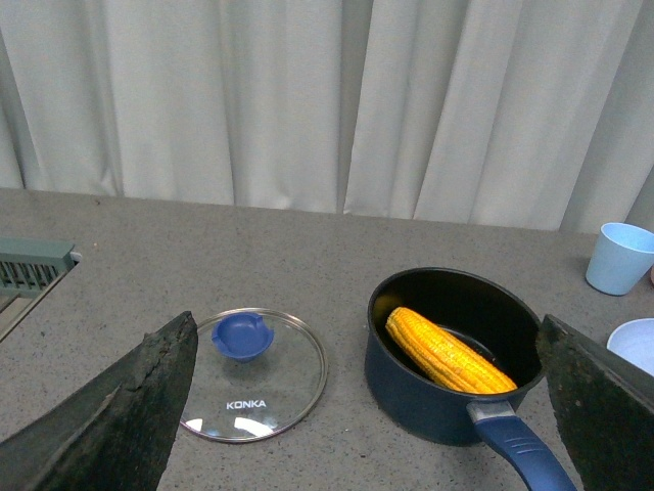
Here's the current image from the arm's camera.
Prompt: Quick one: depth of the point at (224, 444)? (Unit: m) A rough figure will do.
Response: 0.36 m

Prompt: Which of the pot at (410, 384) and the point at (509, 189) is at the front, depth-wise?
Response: The pot at (410, 384)

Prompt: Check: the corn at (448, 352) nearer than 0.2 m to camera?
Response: No

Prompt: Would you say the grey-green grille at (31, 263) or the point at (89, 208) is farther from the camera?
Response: The point at (89, 208)

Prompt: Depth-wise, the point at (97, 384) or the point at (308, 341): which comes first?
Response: The point at (97, 384)

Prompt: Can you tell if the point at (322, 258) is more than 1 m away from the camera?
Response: No

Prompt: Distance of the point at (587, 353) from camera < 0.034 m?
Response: No

